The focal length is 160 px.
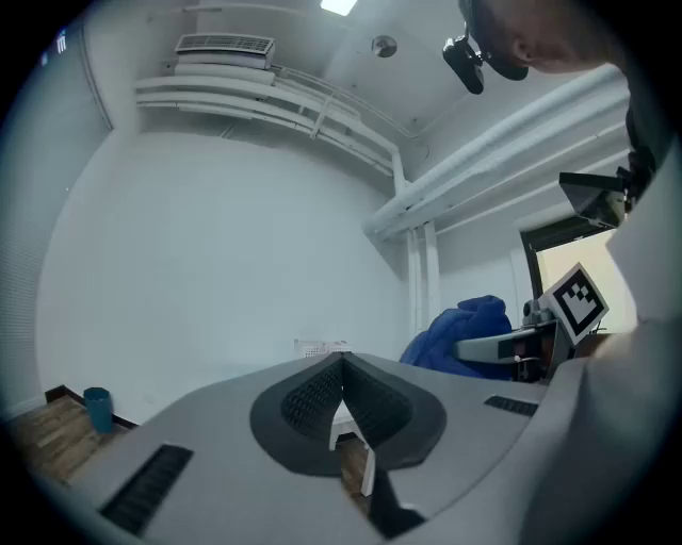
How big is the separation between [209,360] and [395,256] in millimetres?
1844

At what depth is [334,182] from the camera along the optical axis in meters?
1.472

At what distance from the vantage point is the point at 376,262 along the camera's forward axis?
154.0 centimetres

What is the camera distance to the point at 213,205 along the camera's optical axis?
37.09 inches

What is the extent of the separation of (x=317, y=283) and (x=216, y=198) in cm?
101.6

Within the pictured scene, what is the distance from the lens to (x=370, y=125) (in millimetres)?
1317

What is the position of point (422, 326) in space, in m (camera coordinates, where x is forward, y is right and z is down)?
(1.137, 0.619, 0.412)

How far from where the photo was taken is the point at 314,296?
120.0cm

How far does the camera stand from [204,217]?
90.2 centimetres

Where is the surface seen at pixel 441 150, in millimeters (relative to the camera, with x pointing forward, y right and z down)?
(1149, 931, -1155)

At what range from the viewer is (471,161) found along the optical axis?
25.49 inches

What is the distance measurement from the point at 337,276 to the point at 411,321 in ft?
2.338

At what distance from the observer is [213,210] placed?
940 mm

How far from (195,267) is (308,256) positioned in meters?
0.808

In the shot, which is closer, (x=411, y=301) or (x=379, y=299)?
(x=411, y=301)

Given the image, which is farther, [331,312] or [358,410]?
[331,312]

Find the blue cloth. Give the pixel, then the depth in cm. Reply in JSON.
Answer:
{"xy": [460, 332], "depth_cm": 16.5}
